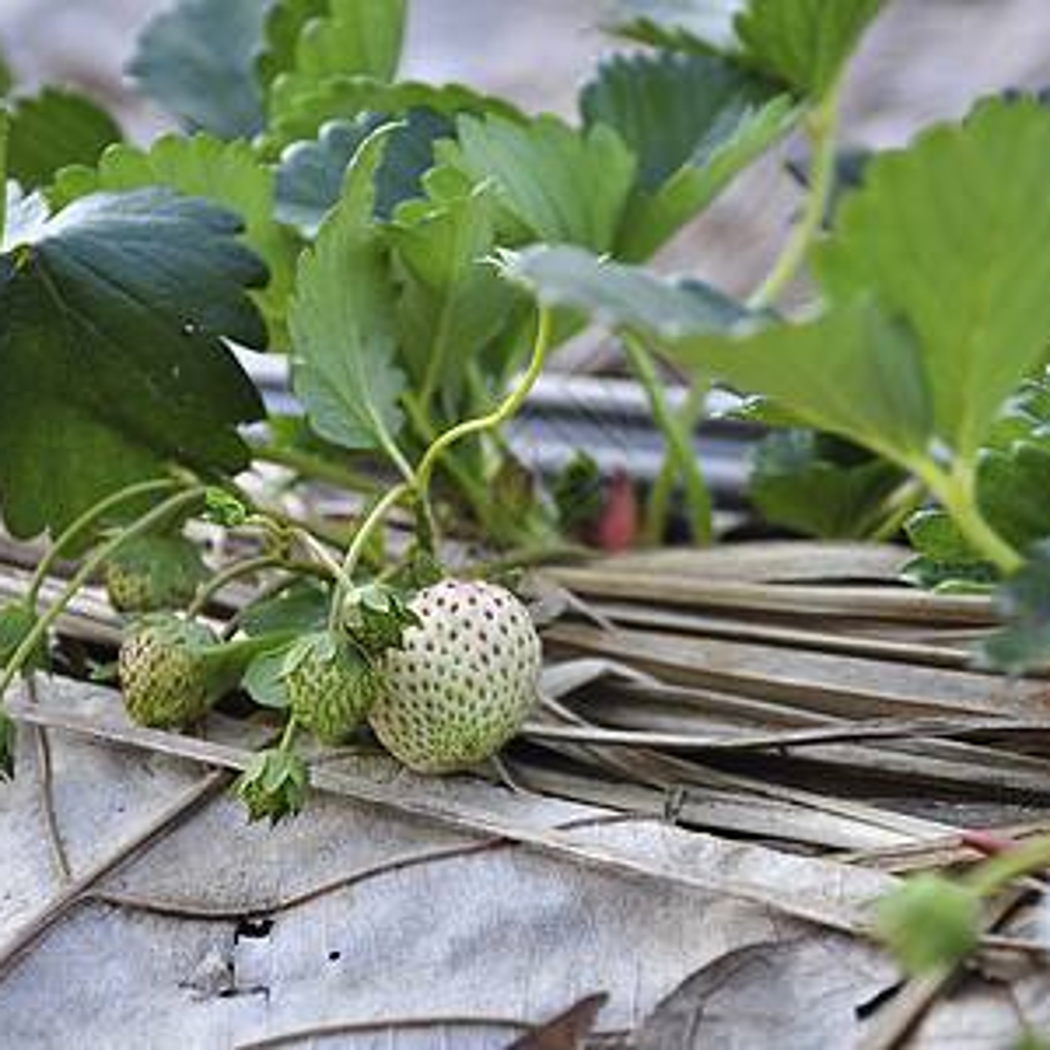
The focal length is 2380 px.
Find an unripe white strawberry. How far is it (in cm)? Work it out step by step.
Pixel: (456, 677)
Opposite edges: (411, 764), (502, 589)
Size in pixels = sqrt((502 - 411)^2 + (764 - 589)^2) = 197 px
Physical size ≈ 3.0 cm
Distance from the camera = focal length * physical size / size in pixels = 2380 * 3.0 / 197 = 36.2 cm
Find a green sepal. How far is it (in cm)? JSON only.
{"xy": [8, 638], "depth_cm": 38.0}
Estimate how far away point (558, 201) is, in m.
0.44
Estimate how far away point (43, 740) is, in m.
0.39
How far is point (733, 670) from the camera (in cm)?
41.1
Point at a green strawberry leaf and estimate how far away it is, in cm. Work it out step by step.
Pixel: (757, 348)
Opposite edges: (512, 257), (925, 407)
Size in pixels = sqrt((925 - 512)^2 + (407 - 257)^2) = 439 px
Physical size ≈ 5.1 cm
Distance from the camera = focal length * physical size / size in pixels = 2380 * 5.1 / 439 = 27.6 cm
